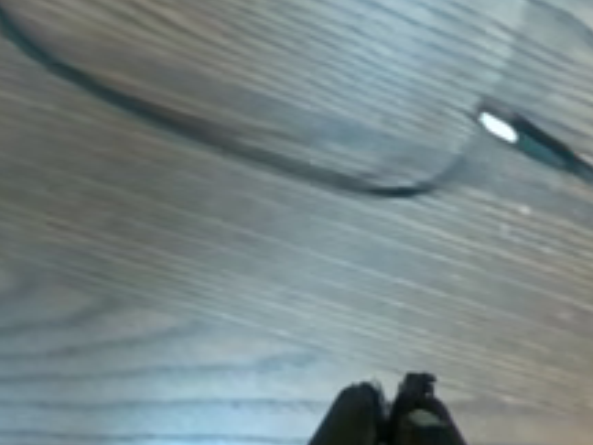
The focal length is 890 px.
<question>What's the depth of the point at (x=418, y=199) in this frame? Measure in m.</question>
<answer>0.344</answer>
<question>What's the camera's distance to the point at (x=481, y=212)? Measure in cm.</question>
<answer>34.7</answer>
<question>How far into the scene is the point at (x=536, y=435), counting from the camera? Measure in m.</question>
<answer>0.373</answer>
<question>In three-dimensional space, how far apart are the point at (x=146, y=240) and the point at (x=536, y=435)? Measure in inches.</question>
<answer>7.0</answer>
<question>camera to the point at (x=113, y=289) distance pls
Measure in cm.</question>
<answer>34.8</answer>
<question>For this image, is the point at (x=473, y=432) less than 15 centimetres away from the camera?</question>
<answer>no</answer>
